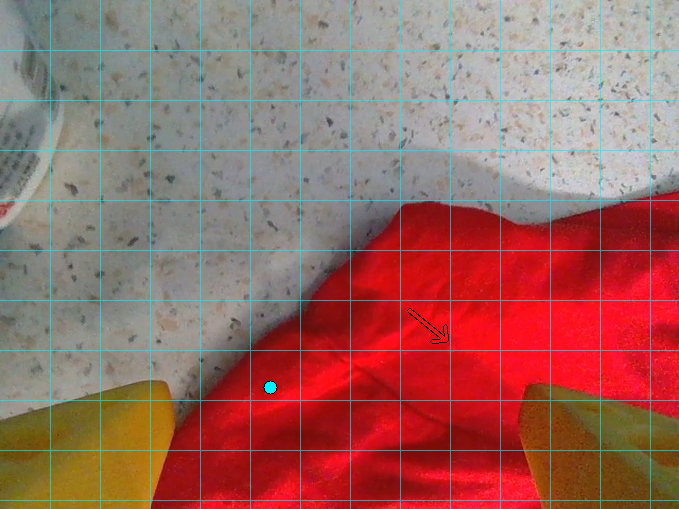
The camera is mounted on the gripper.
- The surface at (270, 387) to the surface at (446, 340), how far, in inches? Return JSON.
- {"answer_in": 2}
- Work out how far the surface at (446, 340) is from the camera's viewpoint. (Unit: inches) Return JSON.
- {"answer_in": 5}
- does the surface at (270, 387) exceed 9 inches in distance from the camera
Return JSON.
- {"answer": false}
